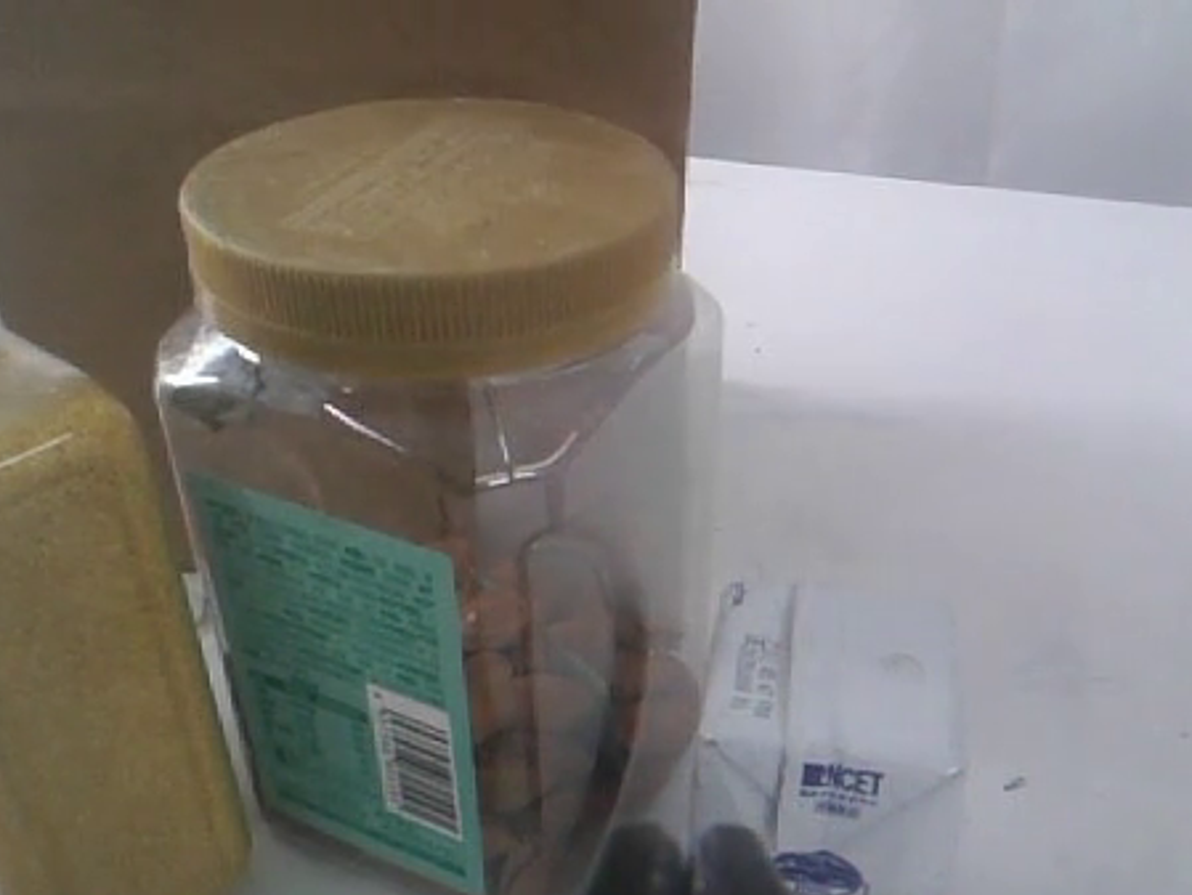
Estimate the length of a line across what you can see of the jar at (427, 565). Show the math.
True span ≈ 17.4 cm
Opposite edges: (409, 869), (455, 103)
Span in the image = √((455 - 409)² + (869 - 103)²) = 767 px
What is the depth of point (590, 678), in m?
0.283
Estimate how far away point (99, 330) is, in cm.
35.7
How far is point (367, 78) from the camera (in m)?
0.337
